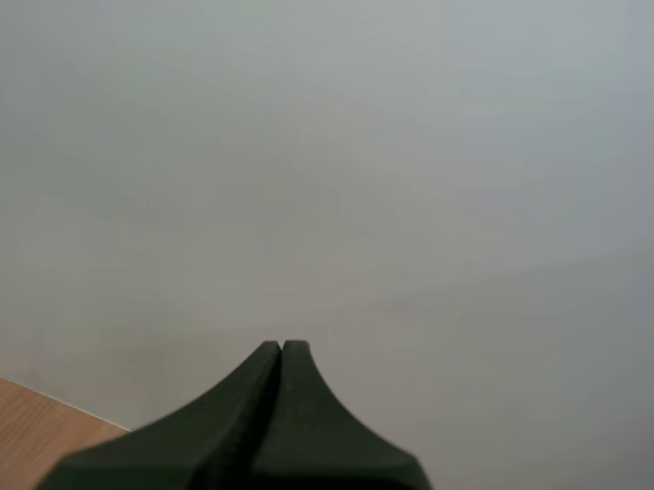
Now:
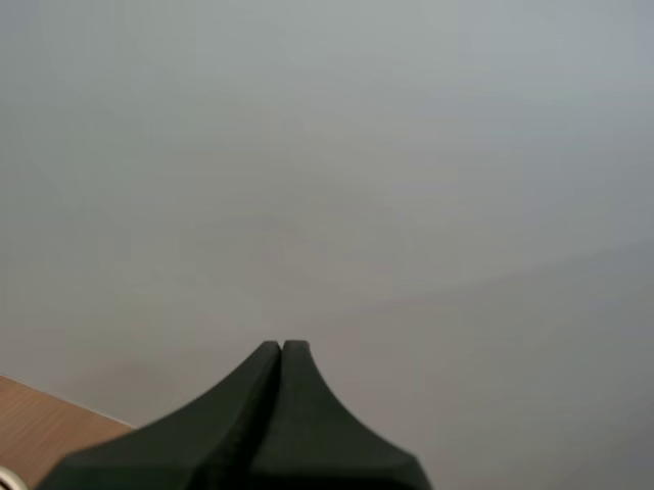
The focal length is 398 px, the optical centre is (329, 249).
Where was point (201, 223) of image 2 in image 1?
[168, 204]
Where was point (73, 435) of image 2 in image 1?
[32, 427]
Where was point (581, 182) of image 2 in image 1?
[602, 175]
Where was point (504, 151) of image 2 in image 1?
[514, 135]
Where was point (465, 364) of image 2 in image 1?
[456, 371]
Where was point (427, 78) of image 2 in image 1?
[429, 44]
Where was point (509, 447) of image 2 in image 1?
[499, 459]
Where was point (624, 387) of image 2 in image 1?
[630, 403]
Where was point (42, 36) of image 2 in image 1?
out of view
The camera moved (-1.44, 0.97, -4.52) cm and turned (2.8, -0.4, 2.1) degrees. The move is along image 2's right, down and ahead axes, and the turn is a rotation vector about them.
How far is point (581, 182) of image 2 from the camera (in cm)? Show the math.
In image 1: (602, 175)
Lens distortion: small
Without the rotation = (602, 175) rotated by (-2.8, 0.4, -2.1) degrees = (601, 185)
Shift in x = 601 − 581 = 20 px
Pixels from centre = 601 − 329 = 272 px
Depth = (focal length × move right − pixels from centre × move ahead) / shift = (398 × (-1.44) − 272 × (-4.52)) / 20 = (-573.12 − (-1229.44)) / 20 = 656.32 / 20 = 32.8 cm
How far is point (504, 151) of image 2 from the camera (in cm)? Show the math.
In image 1: (514, 135)
Lens distortion: small
Without the rotation = (514, 135) rotated by (-2.8, 0.4, -2.1) degrees = (511, 149)
Shift in x = 511 − 504 = 7 px, too small to triangulate
Depth ≈ 33.9 cm
